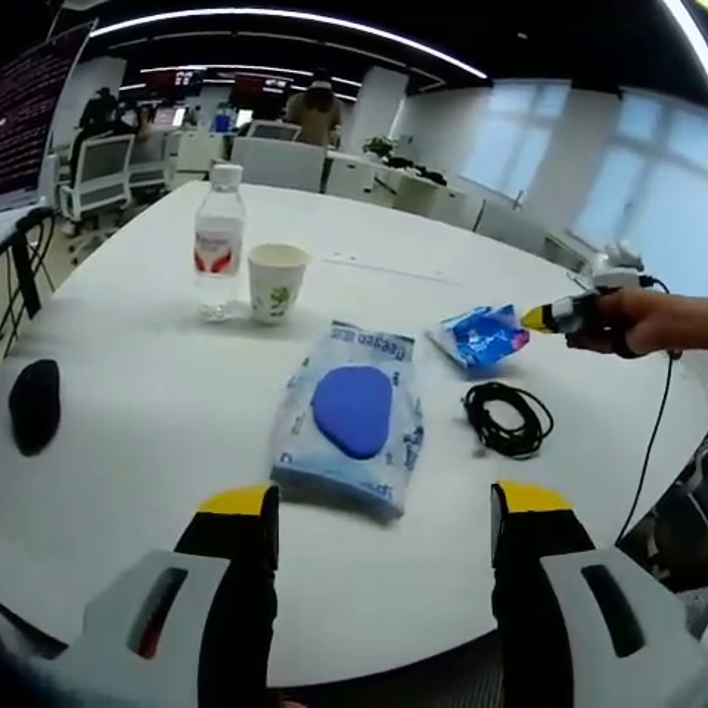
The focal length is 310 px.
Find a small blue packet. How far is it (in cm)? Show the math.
Position in the image: (483, 335)
Edges: (468, 315), (496, 365)
Size in pixels = sqrt((496 - 468)^2 + (365 - 315)^2) = 57 px
True size: about 7.9 cm
Distance from the camera = focal length * true size / size in pixels = 310 * 7.9 / 57 = 43.0 cm
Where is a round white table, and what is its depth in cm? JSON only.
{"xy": [170, 443], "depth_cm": 19.7}
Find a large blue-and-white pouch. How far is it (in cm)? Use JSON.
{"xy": [351, 418], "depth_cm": 26.6}
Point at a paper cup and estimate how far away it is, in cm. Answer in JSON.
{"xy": [278, 280], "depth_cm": 31.2}
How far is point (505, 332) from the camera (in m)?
0.422
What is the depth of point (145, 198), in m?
1.797
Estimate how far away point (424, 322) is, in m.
0.469
